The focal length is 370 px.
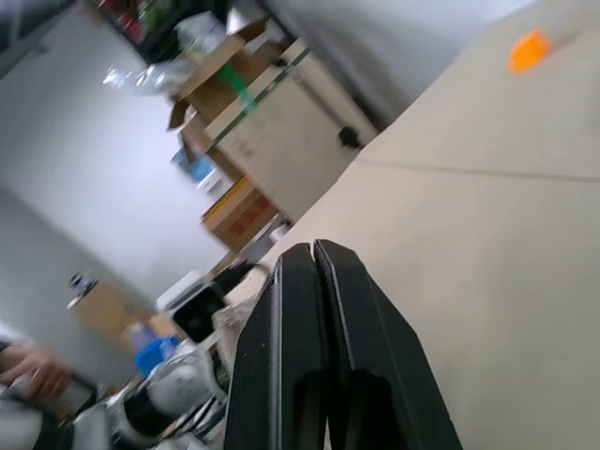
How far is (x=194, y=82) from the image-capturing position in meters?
1.092

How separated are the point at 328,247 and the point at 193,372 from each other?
32.9 cm

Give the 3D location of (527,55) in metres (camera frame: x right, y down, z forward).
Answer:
(0.301, -0.219, 0.474)

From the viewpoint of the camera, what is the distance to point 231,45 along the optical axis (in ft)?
3.529

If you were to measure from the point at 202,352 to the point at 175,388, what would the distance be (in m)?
0.092

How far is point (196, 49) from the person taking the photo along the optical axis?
3.721 feet

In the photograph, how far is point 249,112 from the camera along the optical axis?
1.160 meters

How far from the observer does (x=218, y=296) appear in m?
0.303

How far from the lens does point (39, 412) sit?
373 mm

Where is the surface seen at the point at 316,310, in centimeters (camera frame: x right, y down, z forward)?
(0.4, 1.5, 6.5)

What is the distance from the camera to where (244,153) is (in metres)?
1.188

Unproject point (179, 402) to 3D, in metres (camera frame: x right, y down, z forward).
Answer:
(-0.115, 0.178, 0.368)

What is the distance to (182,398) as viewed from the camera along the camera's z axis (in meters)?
0.367

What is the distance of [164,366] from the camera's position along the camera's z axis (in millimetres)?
371

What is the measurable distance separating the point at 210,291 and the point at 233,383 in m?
0.249
